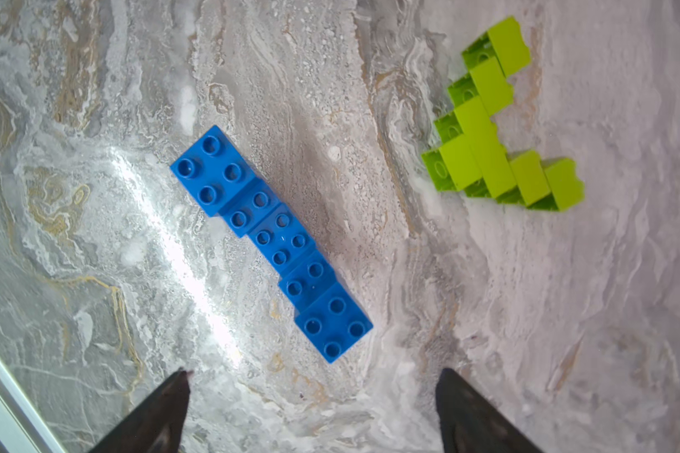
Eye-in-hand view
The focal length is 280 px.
1. Closer to the TCP: the blue lego at (272, 241) or the shelf leg at (488, 141)?
blue lego
